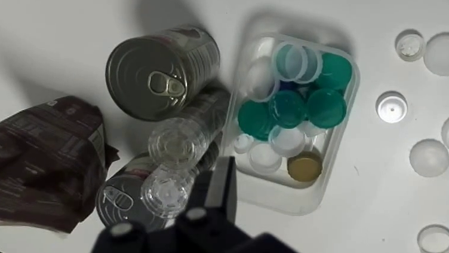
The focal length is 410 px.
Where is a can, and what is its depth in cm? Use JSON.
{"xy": [162, 67], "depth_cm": 34.8}
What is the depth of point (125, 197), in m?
0.396
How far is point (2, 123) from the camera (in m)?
0.428
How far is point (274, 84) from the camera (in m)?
0.427
